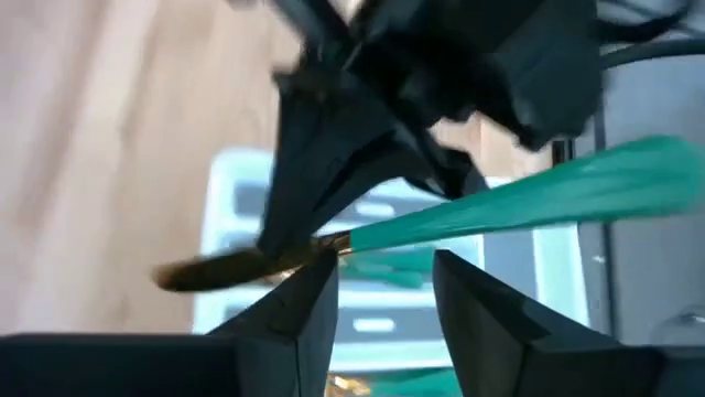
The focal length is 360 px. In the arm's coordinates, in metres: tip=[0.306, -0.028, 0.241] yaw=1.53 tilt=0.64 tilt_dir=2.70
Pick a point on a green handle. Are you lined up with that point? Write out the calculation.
Green handle: at (518, 204)
Going straight down, the gripper lands at: (294, 273)
Offset right in the picture ≈ 0.035 m
Offset up in the picture ≈ 0.016 m
Picture right, in the arm's axes = (cos(yaw), sin(yaw)) = (cos(1.53), sin(1.53)) = (0.041, 0.999)
Picture up, in the arm's axes = (-sin(yaw), cos(yaw)) = (-0.999, 0.041)
Move = offset right × picture right + offset up × picture up = 0.035 × (0.041, 0.999) + 0.016 × (-0.999, 0.041) = (-0.015, 0.036) m
Target = tip + move = (0.306, -0.028) + (-0.015, 0.036) = (0.291, 0.008) m
Length of the move = √((-0.015)² + 0.036²) = 0.039 m
Lined up (within 0.02 m)? 0.039 ≥ 0.02, so no
